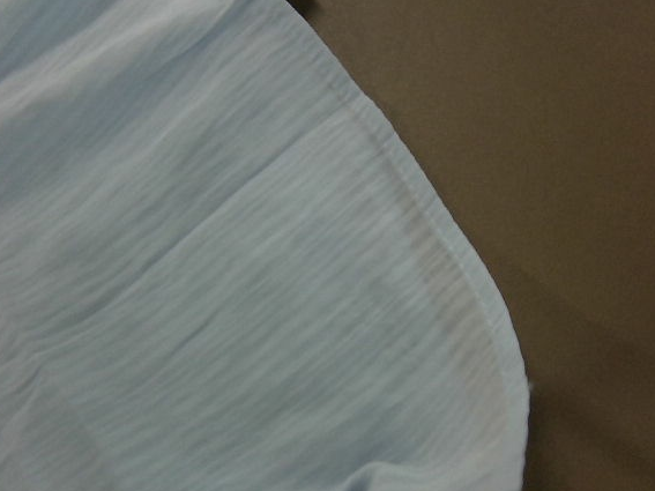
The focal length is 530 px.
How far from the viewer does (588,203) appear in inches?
6.76

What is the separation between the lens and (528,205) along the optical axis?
17.5cm

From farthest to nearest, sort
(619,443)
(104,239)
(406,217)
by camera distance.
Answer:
(104,239)
(406,217)
(619,443)

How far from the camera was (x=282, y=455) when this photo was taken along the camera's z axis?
0.165 m

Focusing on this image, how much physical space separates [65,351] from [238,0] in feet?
0.512

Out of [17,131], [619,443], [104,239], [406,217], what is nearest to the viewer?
[619,443]

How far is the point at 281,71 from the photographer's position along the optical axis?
0.212 m

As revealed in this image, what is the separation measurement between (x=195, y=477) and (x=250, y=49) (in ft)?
0.531

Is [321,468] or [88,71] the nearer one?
[321,468]

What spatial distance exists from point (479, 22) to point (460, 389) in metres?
0.134

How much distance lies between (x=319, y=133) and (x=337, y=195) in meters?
0.027

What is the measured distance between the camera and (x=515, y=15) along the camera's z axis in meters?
0.200

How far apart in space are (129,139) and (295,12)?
8.5 centimetres

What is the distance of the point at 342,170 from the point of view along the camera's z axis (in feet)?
0.632

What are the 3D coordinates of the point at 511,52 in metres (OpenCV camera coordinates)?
(0.066, -0.070, 0.195)

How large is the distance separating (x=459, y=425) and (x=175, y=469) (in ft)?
0.297

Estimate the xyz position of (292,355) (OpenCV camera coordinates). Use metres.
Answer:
(-0.011, 0.036, 0.173)

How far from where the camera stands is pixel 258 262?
186 mm

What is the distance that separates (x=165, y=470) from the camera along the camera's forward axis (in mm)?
170

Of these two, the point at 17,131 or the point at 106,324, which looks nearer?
the point at 106,324

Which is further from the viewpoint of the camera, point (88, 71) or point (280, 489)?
point (88, 71)

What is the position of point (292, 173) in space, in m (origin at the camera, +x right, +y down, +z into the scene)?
(-0.013, -0.026, 0.196)

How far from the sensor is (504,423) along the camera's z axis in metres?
0.154
